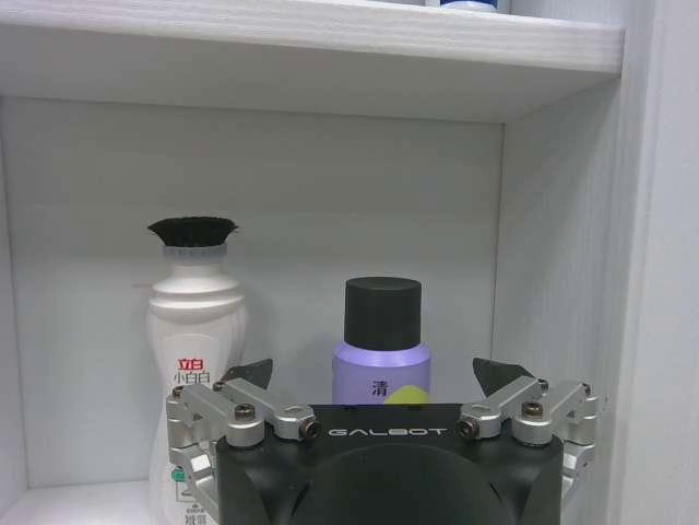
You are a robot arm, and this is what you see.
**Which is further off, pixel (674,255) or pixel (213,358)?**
Pixel (213,358).

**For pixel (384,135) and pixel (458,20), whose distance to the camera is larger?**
Pixel (384,135).

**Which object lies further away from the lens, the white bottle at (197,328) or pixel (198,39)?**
The white bottle at (197,328).

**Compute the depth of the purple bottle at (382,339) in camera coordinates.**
Around 17.6 cm.

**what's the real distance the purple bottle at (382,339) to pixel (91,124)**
Around 18.7 cm.

